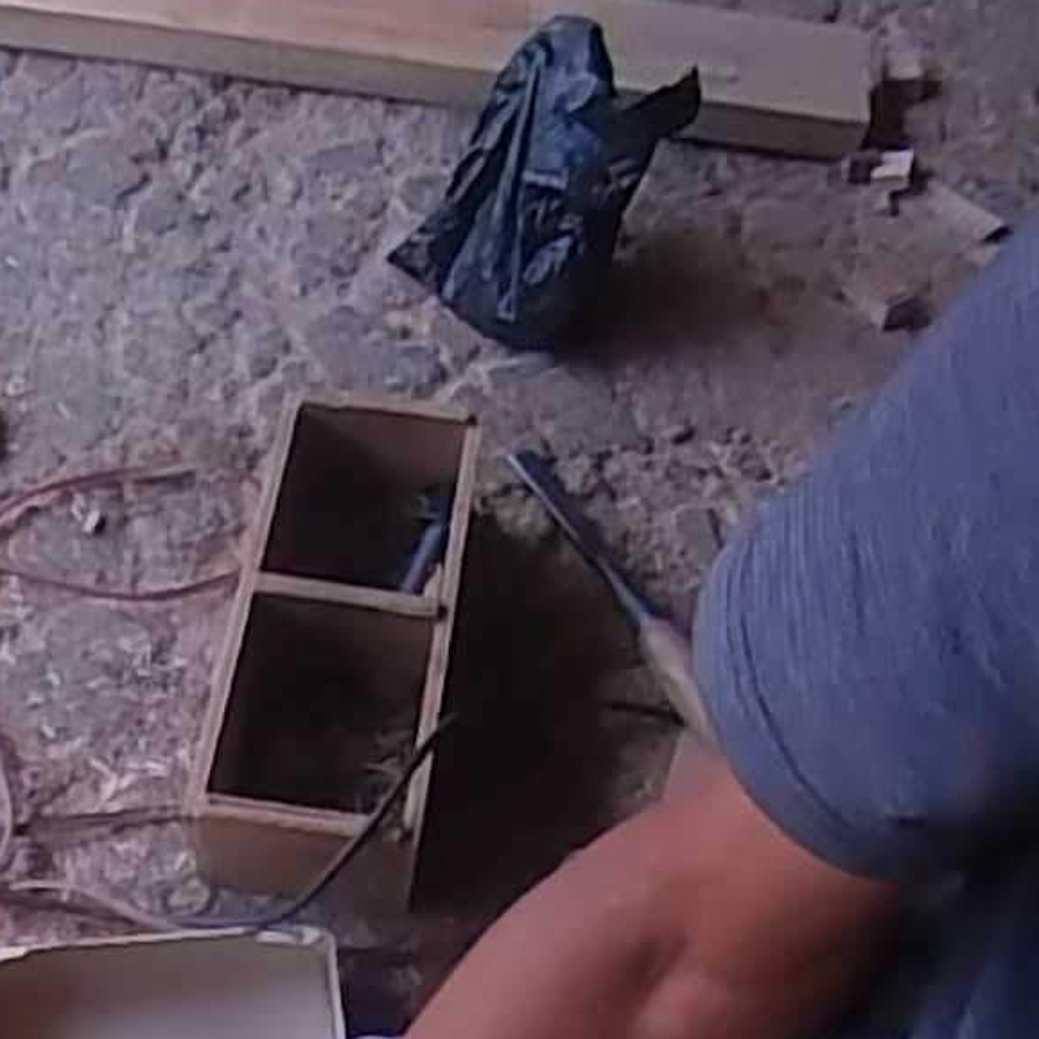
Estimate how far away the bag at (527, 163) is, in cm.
104.0
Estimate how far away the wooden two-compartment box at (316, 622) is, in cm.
86.3
